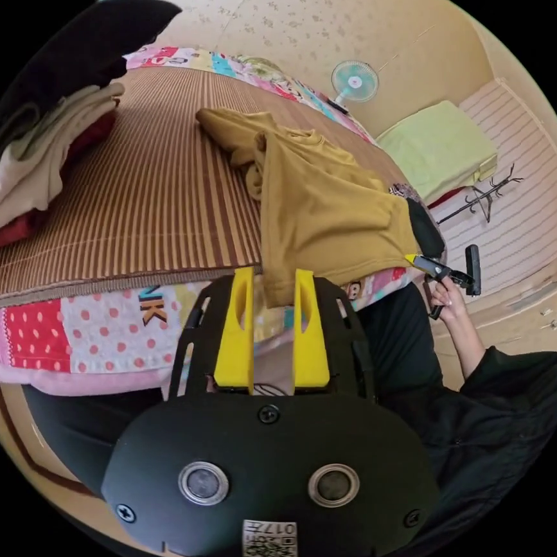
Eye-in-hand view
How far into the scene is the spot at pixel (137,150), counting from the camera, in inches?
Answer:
~6.6in.
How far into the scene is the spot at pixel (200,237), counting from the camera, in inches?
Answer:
~7.0in.
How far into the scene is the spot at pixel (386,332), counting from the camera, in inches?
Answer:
~16.0in.
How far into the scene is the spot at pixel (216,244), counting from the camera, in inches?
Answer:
~7.2in.
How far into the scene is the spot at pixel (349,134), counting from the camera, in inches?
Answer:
~29.6in.
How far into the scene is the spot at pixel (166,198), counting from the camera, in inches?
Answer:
~6.7in.
